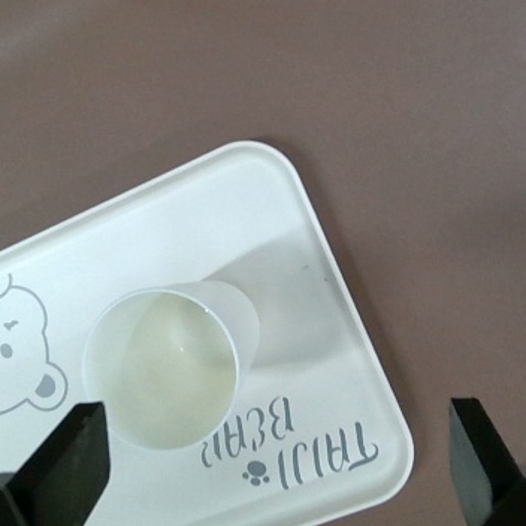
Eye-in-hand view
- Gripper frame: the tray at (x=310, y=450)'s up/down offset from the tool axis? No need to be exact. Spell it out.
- Eleven centimetres down.
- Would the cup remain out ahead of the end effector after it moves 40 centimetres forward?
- No.
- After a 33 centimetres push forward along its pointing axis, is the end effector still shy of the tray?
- No.
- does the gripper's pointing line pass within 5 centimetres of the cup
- No.
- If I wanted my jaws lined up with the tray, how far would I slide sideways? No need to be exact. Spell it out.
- One centimetre to the right.
